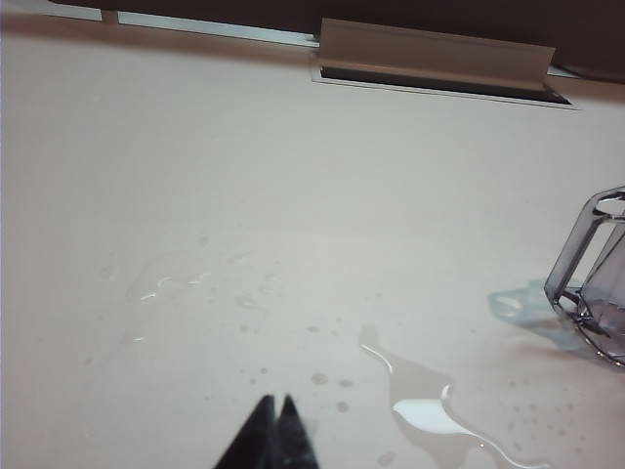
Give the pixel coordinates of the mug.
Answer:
[597,273]

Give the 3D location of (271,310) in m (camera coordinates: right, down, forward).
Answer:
(-0.030, 0.046, 0.271)

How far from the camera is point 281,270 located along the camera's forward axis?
0.985 ft

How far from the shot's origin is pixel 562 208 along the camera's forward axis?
1.368ft

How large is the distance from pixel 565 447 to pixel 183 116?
423 mm

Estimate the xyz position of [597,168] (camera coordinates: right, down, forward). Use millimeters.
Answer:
(309, -75, 498)

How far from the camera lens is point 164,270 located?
0.285 metres

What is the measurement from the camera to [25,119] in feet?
1.350

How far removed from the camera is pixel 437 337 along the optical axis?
0.272 m

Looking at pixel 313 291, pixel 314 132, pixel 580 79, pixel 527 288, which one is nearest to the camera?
pixel 313 291

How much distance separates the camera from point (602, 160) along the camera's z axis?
0.517m

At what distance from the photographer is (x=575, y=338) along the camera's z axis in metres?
0.287

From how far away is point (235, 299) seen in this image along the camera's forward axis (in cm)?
27.5

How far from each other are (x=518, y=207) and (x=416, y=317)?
19.0 centimetres

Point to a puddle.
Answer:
[425, 397]

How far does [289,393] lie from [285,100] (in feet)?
1.277

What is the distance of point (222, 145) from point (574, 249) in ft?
1.016

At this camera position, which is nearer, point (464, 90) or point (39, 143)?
point (39, 143)

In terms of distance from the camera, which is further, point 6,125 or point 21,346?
point 6,125
